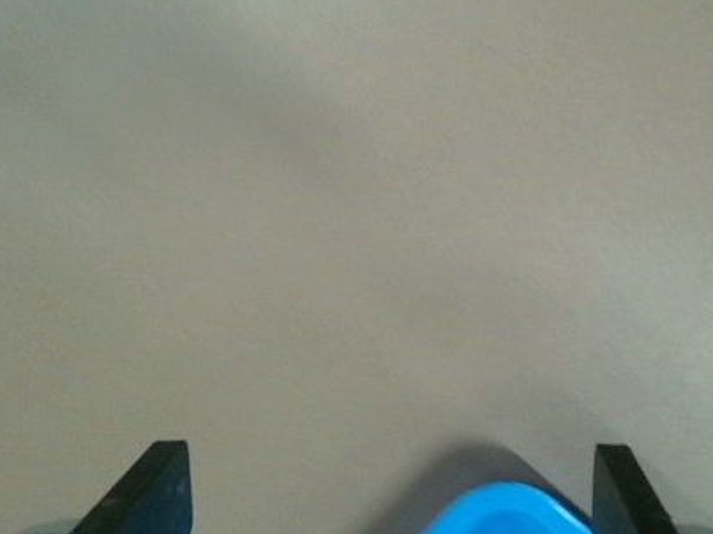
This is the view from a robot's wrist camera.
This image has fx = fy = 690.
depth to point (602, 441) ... 36.7 centimeters.
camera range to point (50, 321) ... 38.0 centimeters.
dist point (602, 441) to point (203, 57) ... 29.1 centimeters.
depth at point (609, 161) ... 33.6 centimeters.
